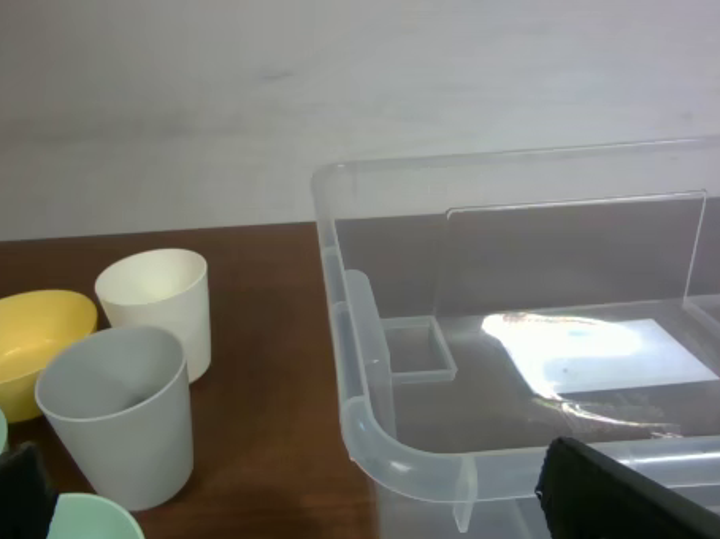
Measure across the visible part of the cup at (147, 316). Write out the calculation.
True span ≈ 6.4 cm
Opposite edges: (108, 318), (208, 314)
Apparent span = sqrt((208 - 108)^2 + (318 - 314)^2) = 100 px
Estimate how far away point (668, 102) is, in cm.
55.8
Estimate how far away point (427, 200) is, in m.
0.377
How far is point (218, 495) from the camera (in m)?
0.296
